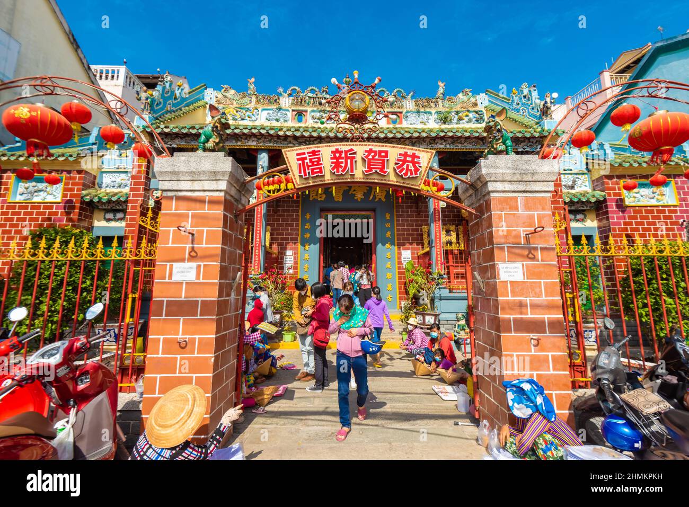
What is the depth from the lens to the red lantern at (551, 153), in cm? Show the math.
Edges: (541, 153), (562, 153)
Physical size across the view: about 25.8 cm
Size in the image = 562 - 541 = 21 px
Focal length: about 280 px
Distance from the camera = focal length * physical size / size in the image = 280 * 25.8 / 21 = 344.0 cm
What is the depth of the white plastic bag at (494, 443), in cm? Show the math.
Edges: (491, 429), (491, 455)
Physical size across the view: about 25.3 cm
Size in the image = 455 - 429 = 26 px
Distance from the camera = focal length * physical size / size in the image = 280 * 25.3 / 26 = 272.5 cm
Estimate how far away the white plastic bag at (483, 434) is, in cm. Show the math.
Edges: (485, 420), (482, 447)
Physical size across the view: about 29.1 cm
Size in the image = sqrt((485 - 482)^2 + (447 - 420)^2) = 27 px
Distance from the camera = focal length * physical size / size in the image = 280 * 29.1 / 27 = 301.8 cm
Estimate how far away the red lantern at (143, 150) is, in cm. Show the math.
Edges: (132, 151), (151, 151)
Physical size across the view: about 29.5 cm
Size in the image = 151 - 132 = 19 px
Distance from the camera = focal length * physical size / size in the image = 280 * 29.5 / 19 = 434.7 cm
